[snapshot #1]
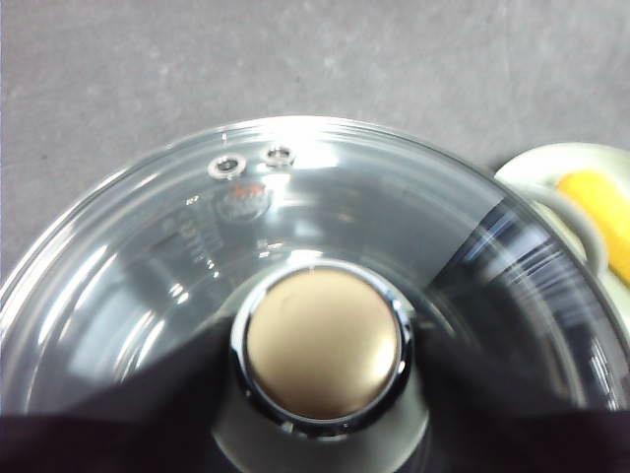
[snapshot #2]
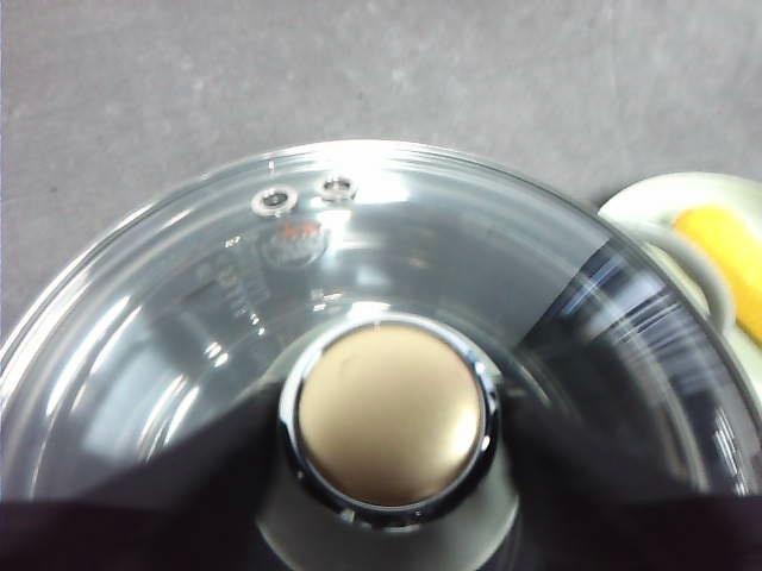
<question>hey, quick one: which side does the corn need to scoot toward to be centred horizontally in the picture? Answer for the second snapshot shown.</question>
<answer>left</answer>
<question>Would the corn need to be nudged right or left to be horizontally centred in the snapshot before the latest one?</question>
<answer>left</answer>
